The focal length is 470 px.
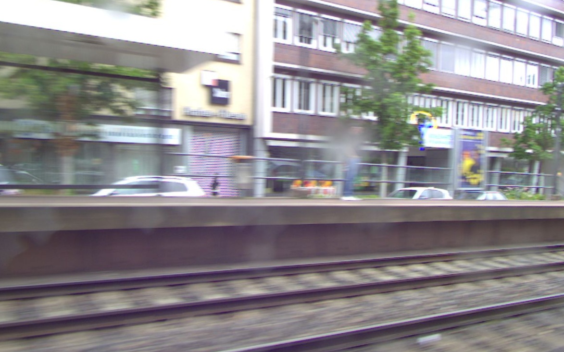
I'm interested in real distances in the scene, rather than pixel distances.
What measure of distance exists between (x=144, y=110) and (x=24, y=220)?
14119 mm

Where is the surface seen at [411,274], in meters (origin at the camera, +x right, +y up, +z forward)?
(1.97, -1.46, 7.33)

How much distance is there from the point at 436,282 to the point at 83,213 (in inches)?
210

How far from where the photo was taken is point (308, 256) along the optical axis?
8.27 meters

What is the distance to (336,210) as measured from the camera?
9.36 metres

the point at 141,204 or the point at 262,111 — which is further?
the point at 262,111

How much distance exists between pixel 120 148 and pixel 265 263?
45.5 feet

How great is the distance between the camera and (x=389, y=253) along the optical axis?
926 centimetres

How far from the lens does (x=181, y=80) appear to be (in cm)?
2073

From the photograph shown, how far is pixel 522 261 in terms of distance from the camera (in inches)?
350

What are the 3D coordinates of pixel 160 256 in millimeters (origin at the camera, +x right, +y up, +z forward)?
(-2118, -1349, 8060)

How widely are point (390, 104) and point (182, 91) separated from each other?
8.99 m

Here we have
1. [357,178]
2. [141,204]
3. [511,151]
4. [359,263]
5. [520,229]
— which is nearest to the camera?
[141,204]

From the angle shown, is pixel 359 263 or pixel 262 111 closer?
pixel 359 263

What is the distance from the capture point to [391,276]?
7.15 metres

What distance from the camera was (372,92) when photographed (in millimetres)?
24655

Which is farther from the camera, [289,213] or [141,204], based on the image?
[289,213]

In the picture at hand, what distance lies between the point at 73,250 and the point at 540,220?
1328cm

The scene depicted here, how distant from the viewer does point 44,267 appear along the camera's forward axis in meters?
6.93

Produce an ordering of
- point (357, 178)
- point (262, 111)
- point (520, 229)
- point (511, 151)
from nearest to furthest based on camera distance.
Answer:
point (357, 178)
point (520, 229)
point (262, 111)
point (511, 151)

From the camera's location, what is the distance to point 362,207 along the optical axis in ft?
31.8

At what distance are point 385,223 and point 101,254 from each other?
6.39 m

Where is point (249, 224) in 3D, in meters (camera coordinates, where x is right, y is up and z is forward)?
(-0.64, -0.91, 9.08)
